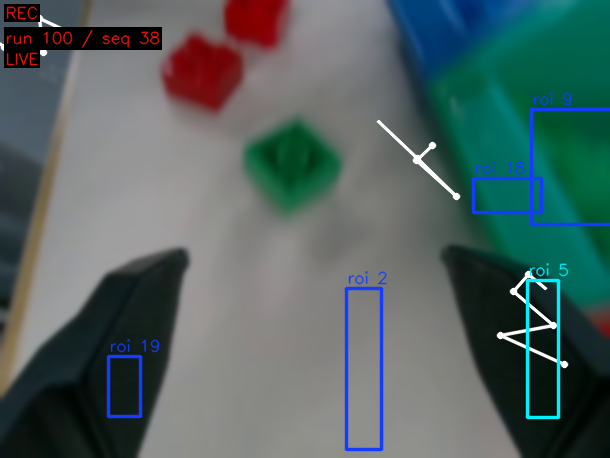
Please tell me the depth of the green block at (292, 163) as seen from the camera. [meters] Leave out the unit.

0.189

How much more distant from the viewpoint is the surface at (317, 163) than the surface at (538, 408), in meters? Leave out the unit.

0.127

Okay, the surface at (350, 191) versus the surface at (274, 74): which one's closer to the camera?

surface at (350, 191)

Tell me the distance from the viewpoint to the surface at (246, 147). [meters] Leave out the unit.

0.191

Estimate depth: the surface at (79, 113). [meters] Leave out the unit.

0.213

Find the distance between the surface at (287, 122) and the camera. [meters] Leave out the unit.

0.222

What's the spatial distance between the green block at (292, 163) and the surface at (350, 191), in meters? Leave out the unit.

0.034

